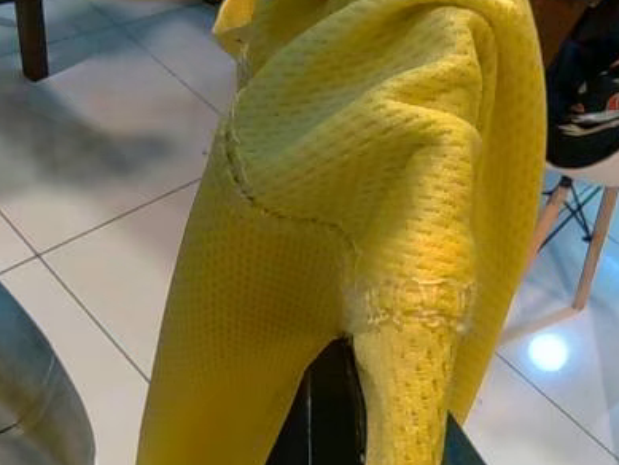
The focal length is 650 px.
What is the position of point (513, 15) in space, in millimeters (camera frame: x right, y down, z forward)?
(27, -29, 88)

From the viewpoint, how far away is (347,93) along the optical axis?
91 millimetres

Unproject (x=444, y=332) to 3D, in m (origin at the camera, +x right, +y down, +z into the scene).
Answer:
(0.014, 0.010, 0.067)

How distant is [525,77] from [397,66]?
0.071ft

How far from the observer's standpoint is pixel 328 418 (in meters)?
0.075

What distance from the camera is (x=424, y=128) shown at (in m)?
0.076

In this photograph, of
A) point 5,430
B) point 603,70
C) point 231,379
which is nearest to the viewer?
point 231,379

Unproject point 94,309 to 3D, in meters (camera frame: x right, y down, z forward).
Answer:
(-0.361, 0.129, 1.062)

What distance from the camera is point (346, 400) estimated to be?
7.7 centimetres

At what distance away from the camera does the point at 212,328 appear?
110 millimetres

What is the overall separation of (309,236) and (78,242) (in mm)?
1122

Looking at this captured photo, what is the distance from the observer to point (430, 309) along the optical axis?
2.61 inches

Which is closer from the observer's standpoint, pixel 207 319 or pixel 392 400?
pixel 392 400

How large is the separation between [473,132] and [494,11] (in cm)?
2.0

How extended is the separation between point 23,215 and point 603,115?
960 millimetres

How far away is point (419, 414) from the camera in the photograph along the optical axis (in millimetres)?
64

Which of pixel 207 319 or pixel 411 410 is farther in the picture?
pixel 207 319

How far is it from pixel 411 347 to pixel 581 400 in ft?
4.058

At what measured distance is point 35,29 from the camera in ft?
4.245

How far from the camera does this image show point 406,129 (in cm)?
7.6

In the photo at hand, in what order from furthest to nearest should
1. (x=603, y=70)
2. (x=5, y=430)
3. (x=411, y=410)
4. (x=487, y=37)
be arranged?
(x=603, y=70) → (x=5, y=430) → (x=487, y=37) → (x=411, y=410)

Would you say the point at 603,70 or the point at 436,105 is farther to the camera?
the point at 603,70

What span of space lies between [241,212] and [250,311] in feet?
0.062
